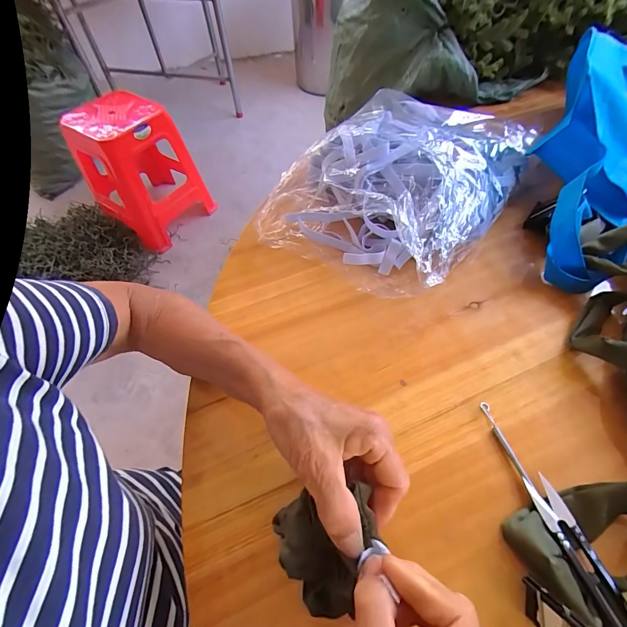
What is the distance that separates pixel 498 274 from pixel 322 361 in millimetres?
227

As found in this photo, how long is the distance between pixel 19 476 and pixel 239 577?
6.19 inches

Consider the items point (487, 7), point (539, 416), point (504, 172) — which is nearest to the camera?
point (539, 416)

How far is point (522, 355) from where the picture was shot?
33.1 cm

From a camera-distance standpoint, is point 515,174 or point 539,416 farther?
point 515,174

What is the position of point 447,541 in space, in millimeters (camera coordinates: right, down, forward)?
(98, 167, 251)

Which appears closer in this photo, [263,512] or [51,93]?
[263,512]

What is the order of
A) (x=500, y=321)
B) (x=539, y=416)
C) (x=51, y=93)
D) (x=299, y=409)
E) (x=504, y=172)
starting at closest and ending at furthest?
(x=299, y=409) → (x=539, y=416) → (x=500, y=321) → (x=504, y=172) → (x=51, y=93)

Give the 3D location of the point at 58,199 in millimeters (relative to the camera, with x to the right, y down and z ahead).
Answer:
(-1247, -556, 1672)

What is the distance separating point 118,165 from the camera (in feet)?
4.302

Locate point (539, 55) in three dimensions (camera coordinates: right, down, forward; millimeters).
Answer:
(399, -456, 601)

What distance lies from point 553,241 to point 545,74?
0.436 metres

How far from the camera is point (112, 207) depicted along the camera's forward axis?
4.680 feet

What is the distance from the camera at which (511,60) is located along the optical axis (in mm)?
602

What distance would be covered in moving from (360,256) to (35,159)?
6.497 ft

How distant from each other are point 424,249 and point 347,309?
98mm

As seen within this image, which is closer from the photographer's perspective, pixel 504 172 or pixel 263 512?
pixel 263 512

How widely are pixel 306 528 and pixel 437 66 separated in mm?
679

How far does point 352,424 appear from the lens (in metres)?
0.218

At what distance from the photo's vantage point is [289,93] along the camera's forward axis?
7.754 feet

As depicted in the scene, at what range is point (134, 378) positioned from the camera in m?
1.145

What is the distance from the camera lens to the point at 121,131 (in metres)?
1.185

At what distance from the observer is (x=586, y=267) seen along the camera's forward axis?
360 millimetres
